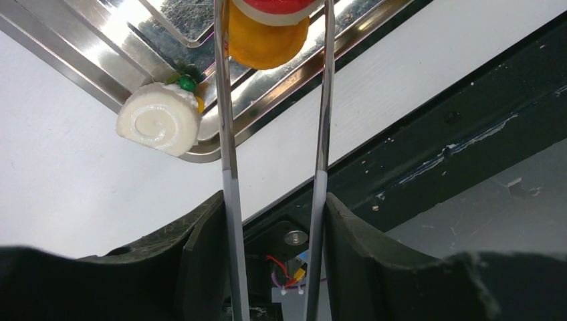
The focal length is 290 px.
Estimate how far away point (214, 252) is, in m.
0.106
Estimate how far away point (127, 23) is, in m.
0.213
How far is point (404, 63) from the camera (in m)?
0.247
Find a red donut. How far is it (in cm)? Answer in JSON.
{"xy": [274, 13], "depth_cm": 16.5}
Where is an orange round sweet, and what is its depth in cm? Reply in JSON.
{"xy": [265, 46], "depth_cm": 18.5}
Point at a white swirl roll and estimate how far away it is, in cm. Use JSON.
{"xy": [158, 122], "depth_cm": 22.3}
